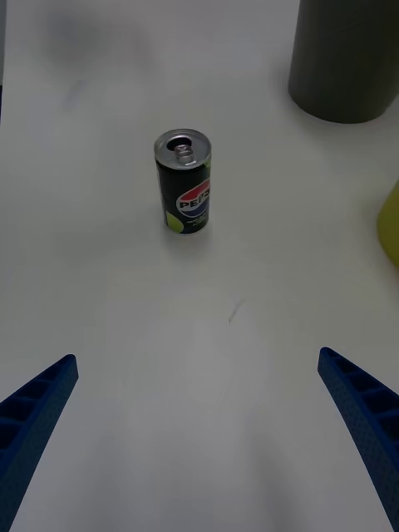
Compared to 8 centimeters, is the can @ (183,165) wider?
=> no
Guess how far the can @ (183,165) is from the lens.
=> Roughly 11.1 inches.
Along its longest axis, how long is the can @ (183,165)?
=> Looks like 4.2 inches.
